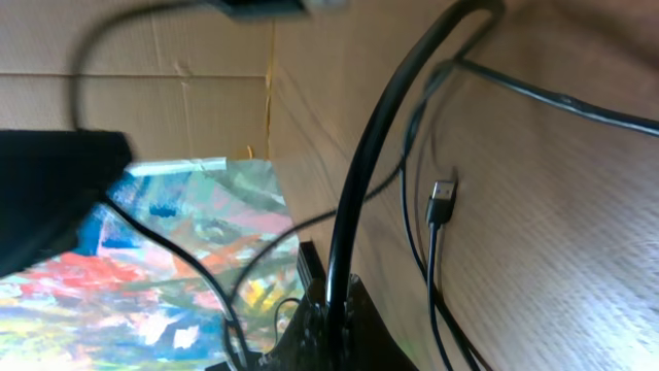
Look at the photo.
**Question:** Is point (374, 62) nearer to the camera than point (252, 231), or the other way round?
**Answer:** point (374, 62)

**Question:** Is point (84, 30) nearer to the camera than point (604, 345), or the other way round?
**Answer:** point (604, 345)

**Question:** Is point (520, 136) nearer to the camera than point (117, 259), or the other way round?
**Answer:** point (520, 136)

